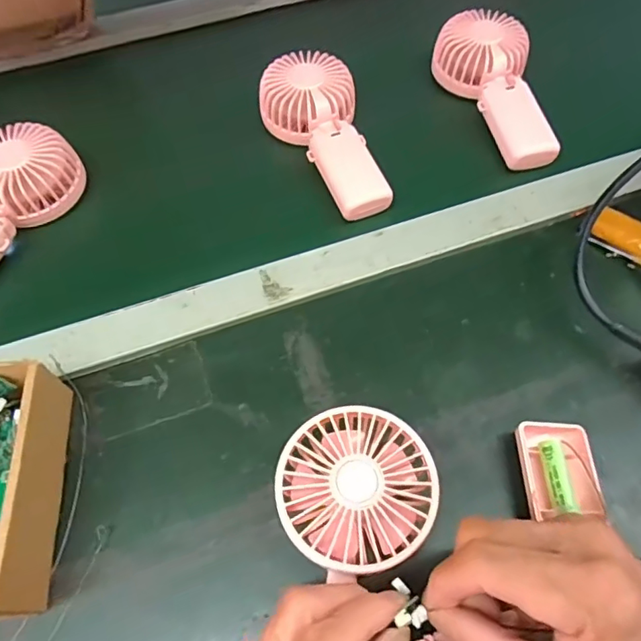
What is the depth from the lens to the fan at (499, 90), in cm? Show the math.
Edges: (467, 10), (514, 171)
Physical span parallel to the image plane: about 15.6 cm
Span in the image = sqrt((514 - 467)^2 + (171 - 10)^2) = 168 px
Focal length: about 520 px
Distance from the camera = focal length * physical span / span in the image = 520 * 15.6 / 168 = 48.3 cm
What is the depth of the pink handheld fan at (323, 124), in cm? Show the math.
Edges: (290, 52), (350, 221)
Physical span parallel to the image plane: about 15.8 cm
Span in the image = sqrt((350 - 290)^2 + (221 - 52)^2) = 179 px
Distance from the camera = focal length * physical span / span in the image = 520 * 15.8 / 179 = 45.9 cm
